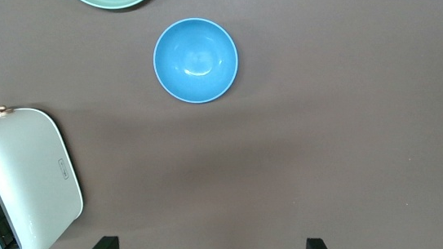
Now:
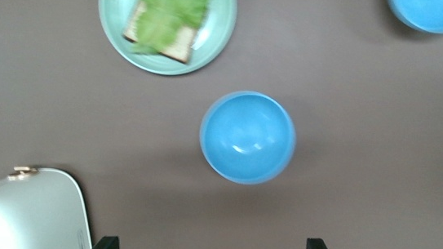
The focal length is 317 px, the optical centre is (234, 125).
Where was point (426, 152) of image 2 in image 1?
[366, 63]
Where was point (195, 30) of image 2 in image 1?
out of view
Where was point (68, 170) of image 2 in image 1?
[42, 108]
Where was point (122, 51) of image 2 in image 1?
out of view
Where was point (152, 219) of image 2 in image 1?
[124, 145]
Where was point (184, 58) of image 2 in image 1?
out of view
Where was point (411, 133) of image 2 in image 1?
[351, 46]
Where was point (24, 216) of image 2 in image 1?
[2, 143]
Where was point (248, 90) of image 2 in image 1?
[195, 17]
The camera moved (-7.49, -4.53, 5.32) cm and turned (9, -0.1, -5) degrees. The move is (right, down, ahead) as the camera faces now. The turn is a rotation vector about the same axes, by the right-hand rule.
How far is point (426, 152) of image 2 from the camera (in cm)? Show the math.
In image 1: (366, 63)
Lens distortion: small
Corrected for the turn = (366, 63) rotated by (-9, 0.1, 5) degrees = (367, 125)
Parallax in x = 367 − 426 = -59 px
Pixels from centre = 367 − 234 = 133 px
Depth = (focal length × move right − pixels from centre × move ahead) ÷ parallax = (317 × (-7.49) − 133 × 5.32) ÷ (-59) = (-2374.33 − 707.56) ÷ (-59) = -3081.89 ÷ (-59) = 52.2 cm
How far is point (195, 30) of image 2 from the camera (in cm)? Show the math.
In image 1: out of view, so can't triangulate
Depth by eye ≈ 48.2 cm
